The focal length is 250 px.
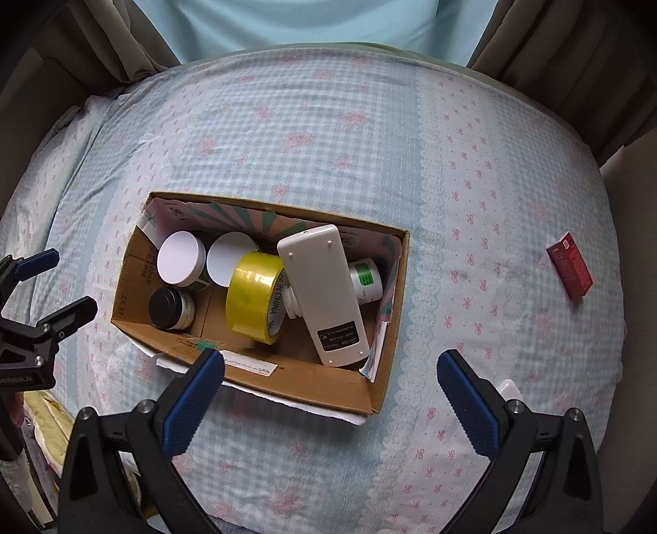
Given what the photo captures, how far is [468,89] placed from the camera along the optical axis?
0.376 meters

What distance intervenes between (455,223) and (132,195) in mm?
586

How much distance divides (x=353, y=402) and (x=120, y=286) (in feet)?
0.978

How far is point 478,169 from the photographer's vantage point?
1.115ft

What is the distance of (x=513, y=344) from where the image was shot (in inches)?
11.43

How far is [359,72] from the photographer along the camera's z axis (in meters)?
0.396

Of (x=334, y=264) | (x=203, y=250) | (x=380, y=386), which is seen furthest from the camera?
(x=203, y=250)

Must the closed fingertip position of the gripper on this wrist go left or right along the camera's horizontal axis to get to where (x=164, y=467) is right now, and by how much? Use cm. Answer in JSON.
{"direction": "left", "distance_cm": 4.6}

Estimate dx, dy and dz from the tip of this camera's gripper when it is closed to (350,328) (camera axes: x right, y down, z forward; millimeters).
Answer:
(22, 14, 132)

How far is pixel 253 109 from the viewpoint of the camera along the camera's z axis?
1.280ft

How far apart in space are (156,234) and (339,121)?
338 millimetres

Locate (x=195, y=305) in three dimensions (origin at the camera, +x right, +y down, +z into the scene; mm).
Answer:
(-187, 34, 319)

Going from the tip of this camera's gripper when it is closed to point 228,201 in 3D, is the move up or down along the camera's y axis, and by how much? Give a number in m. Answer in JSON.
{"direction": "up", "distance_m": 0.122}

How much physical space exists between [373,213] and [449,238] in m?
0.114

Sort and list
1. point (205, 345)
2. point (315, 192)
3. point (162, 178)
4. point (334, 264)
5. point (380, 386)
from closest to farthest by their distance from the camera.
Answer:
point (380, 386)
point (334, 264)
point (205, 345)
point (315, 192)
point (162, 178)

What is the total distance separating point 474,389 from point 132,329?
0.325 meters

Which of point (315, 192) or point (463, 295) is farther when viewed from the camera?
point (315, 192)

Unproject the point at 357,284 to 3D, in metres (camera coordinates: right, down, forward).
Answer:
(0.030, 0.004, 0.266)

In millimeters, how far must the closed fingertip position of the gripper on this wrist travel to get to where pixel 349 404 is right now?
101

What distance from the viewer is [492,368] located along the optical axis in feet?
0.943

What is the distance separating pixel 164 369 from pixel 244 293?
0.222 m

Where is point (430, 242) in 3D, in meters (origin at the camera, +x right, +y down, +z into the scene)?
(0.139, -0.053, 0.325)

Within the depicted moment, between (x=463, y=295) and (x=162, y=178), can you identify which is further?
(x=162, y=178)

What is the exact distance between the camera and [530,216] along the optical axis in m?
0.320

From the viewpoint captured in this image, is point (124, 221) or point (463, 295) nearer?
point (463, 295)

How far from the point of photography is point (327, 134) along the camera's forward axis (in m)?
0.365

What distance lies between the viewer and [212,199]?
0.246 metres
